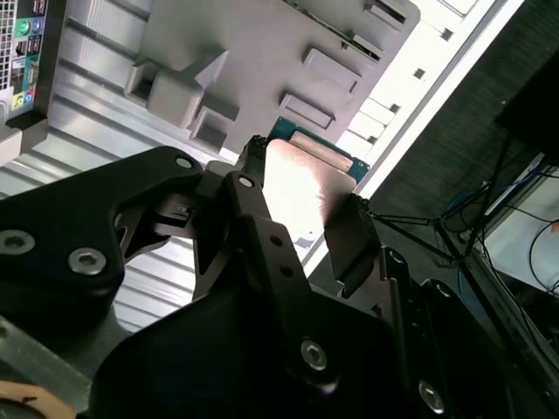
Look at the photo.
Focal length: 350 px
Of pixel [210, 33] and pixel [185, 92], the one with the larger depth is pixel [210, 33].
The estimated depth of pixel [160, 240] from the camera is 10.3 centimeters.
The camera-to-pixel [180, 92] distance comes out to 21.4 centimeters.
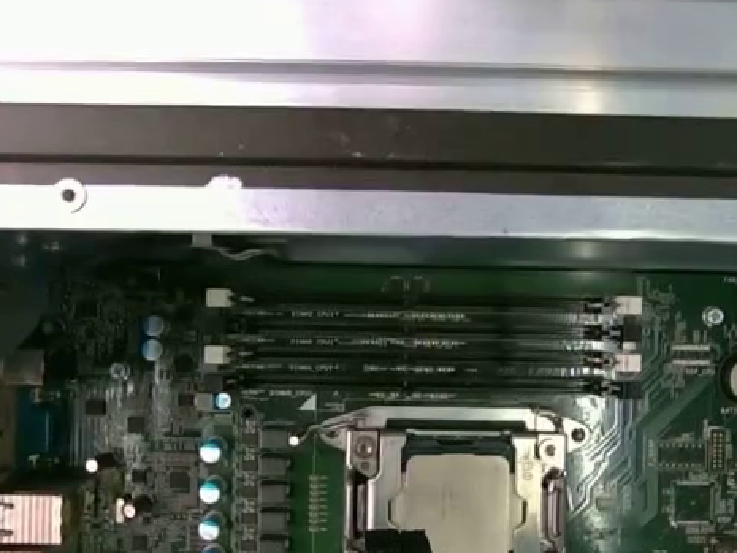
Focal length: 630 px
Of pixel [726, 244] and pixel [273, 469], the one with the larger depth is pixel [273, 469].
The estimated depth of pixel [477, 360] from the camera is 23.8 centimeters.
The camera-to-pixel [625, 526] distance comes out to 23.6 centimeters.
